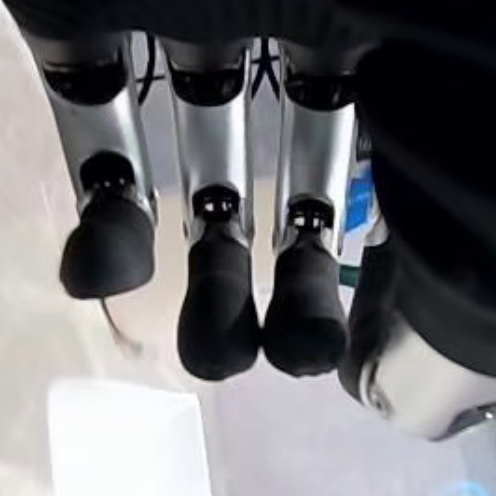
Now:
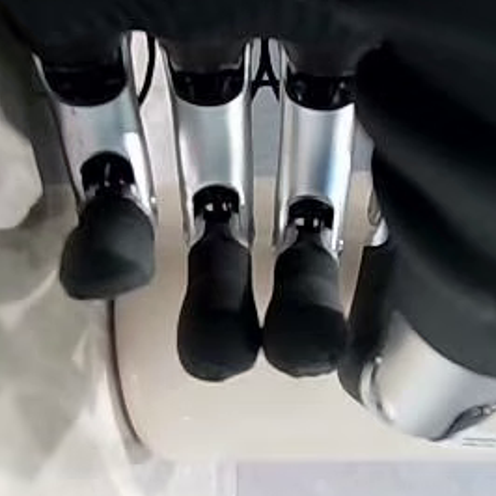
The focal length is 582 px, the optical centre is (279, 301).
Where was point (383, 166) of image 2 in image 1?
on the gripper
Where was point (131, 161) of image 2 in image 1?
on the gripper
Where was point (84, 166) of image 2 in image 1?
on the gripper
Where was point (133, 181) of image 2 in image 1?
on the gripper
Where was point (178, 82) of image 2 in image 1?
on the gripper
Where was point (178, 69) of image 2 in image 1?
on the gripper
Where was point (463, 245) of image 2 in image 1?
on the gripper
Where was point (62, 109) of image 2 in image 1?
on the gripper
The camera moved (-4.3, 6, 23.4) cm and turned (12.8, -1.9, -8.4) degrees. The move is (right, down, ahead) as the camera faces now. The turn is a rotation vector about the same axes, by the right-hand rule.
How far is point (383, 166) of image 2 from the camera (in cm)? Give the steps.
Match in image 1: it moves with the camera, so can't triangulate
Depth by eye ≈ 7.6 cm
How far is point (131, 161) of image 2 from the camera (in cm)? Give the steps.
Match in image 1: it moves with the camera, so can't triangulate
Depth by eye ≈ 12.8 cm
